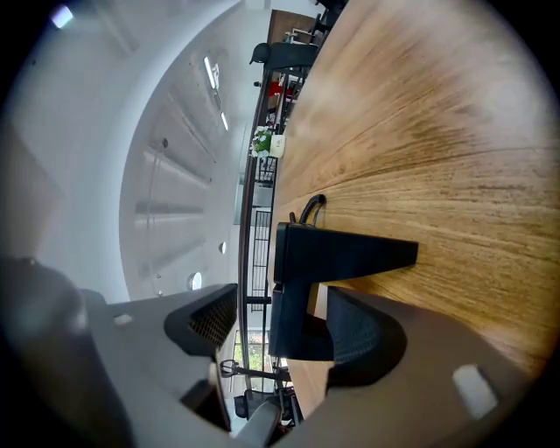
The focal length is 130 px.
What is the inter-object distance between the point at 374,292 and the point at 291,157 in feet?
1.667

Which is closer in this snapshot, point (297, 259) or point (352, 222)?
point (297, 259)

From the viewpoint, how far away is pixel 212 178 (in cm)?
546.3

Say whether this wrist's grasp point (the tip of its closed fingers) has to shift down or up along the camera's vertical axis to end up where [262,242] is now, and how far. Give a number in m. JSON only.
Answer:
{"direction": "down", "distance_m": 0.923}

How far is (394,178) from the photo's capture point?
96mm

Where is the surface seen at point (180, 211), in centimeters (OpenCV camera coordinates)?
(-344.0, -37.3, 382.5)

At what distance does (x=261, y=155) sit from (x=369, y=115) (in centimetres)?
61.2

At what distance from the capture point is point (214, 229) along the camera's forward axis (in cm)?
567.7

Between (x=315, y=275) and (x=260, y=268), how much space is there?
21.179 ft

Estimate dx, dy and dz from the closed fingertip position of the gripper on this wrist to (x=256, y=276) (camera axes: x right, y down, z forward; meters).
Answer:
(-1.225, 2.553, 5.886)

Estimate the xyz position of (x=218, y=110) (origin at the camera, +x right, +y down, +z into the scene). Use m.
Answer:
(-2.544, -4.421, 4.015)

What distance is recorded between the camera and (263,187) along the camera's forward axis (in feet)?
18.848

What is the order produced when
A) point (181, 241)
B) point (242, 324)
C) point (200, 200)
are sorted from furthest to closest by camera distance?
point (200, 200), point (181, 241), point (242, 324)

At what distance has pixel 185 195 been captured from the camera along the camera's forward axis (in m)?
4.008

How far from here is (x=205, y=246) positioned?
5.391m

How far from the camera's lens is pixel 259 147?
62.2cm

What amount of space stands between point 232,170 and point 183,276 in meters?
4.588

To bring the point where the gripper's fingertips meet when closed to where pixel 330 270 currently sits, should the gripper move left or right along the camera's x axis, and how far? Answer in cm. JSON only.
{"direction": "right", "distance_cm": 3.9}

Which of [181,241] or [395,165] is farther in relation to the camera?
[181,241]

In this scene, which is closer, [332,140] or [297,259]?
[297,259]

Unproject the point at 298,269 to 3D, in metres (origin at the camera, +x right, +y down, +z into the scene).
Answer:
(0.011, 0.032, 0.087)

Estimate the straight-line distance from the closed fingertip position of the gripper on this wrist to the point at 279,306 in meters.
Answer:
0.026

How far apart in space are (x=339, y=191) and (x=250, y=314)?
6949 mm

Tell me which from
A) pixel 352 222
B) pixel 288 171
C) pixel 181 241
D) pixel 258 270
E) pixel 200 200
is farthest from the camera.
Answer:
pixel 258 270

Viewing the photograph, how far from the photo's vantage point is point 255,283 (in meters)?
5.937

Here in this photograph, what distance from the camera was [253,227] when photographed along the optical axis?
608.0 cm

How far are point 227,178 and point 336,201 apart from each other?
20.116 feet
